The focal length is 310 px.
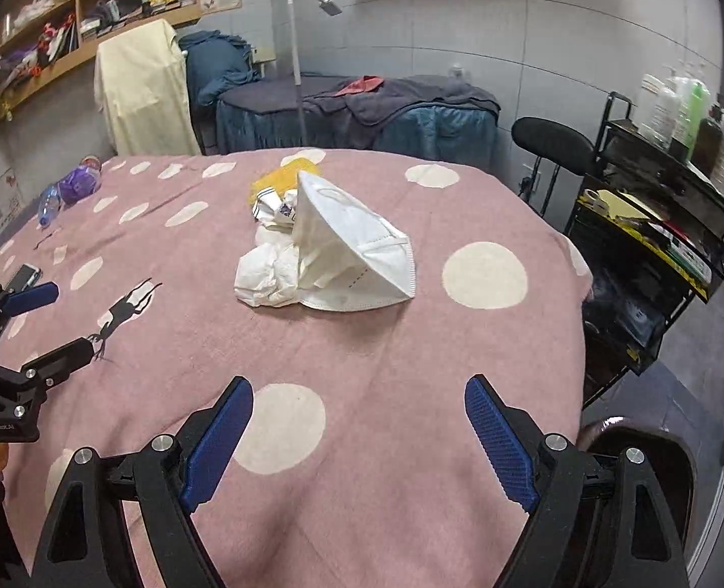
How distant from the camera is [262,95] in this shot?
4.032ft

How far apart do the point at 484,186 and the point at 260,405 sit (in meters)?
0.328

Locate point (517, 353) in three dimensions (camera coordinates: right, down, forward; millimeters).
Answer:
(100, 38, 180)

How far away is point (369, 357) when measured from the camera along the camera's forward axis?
0.213 meters

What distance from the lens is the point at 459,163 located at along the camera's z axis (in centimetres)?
89.4

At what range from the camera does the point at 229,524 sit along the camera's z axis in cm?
11.8

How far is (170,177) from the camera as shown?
55.6cm

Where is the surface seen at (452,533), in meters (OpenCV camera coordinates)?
(0.043, 0.113, 0.110)

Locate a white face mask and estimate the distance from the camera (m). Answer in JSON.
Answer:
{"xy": [354, 255], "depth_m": 0.194}

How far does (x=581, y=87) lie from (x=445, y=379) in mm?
1130

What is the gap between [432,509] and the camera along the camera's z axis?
121 mm

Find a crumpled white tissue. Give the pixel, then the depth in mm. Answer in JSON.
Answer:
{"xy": [266, 275], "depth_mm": 255}

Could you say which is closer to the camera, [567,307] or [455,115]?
[567,307]

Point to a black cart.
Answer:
(662, 225)

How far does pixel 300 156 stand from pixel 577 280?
1.385ft

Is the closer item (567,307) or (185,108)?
(567,307)

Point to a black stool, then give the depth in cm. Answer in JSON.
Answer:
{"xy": [553, 142], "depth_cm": 73.4}

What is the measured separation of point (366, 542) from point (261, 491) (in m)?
0.063

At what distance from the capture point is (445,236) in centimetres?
26.5

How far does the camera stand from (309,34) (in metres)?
1.651

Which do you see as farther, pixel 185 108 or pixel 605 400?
pixel 185 108
